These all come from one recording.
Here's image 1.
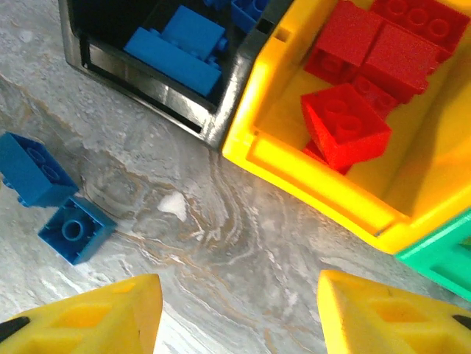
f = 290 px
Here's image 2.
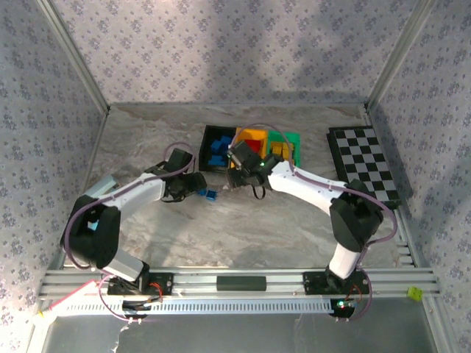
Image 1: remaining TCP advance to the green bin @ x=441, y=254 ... 2.0 inches
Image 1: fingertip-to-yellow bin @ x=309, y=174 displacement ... right: 1.6 inches, up: 0.1 inches, forward: 3.1 inches
